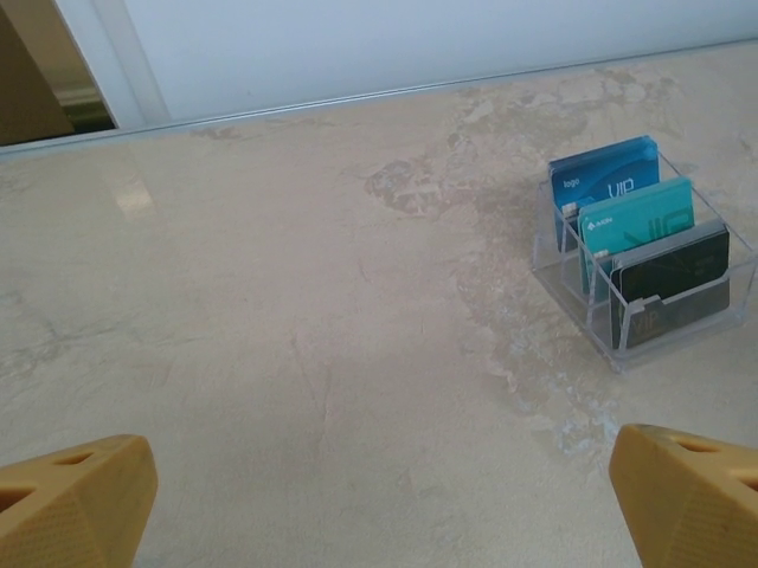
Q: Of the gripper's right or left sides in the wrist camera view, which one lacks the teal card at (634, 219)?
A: Left
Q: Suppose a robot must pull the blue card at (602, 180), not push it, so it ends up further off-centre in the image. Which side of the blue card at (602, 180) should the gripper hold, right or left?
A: Right
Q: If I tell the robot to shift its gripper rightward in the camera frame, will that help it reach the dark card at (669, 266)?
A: Yes
